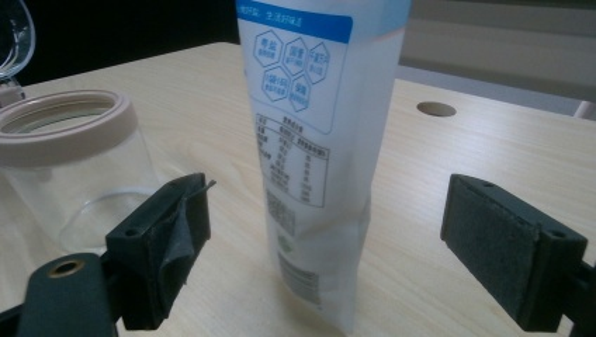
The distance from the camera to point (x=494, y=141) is 322 mm.
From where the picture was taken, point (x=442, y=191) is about 257 mm away.
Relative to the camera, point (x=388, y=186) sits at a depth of 265 mm.
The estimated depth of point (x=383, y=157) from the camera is 301 mm.
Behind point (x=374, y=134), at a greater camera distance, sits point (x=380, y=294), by 84 mm.
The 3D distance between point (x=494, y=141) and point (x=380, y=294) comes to 237 mm.
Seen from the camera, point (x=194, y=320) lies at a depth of 170 mm.
